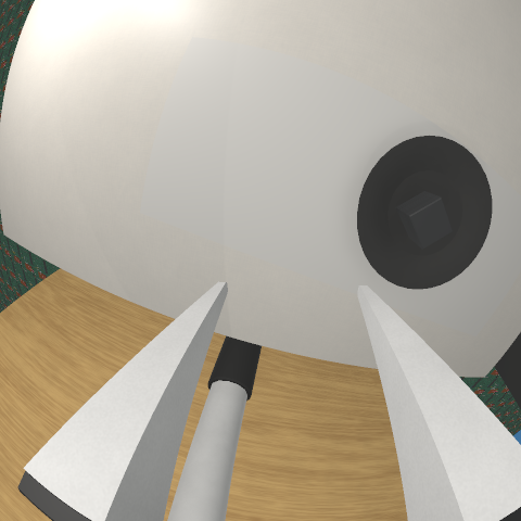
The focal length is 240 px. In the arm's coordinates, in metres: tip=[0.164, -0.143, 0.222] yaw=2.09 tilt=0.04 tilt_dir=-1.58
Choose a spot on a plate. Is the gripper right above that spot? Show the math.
Plate: at (407, 181)
Where the gripper would land: (300, 200)
Error right in the picture ≈ 0.130 m
Error up in the picture ≈ 0.033 m
Picture right, in the arm's axes = (cos(yaw), sin(yaw)) = (cos(2.09), sin(2.09)) = (-0.496, 0.868)
Picture up, in the arm's axes = (-sin(yaw), cos(yaw)) = (-0.868, -0.496)
Move = error right · picture right + error up · picture up = 0.130 · (-0.496, 0.868) + 0.033 · (-0.868, -0.496) = (-0.093, 0.096) m
Goal = tip + move = (0.164, -0.143) + (-0.093, 0.096) = (0.071, -0.047) m
Distance to move = √((-0.093)² + 0.096²) = 0.134 m
Lined up (within 0.02 m)? 0.134 ≥ 0.02, so no
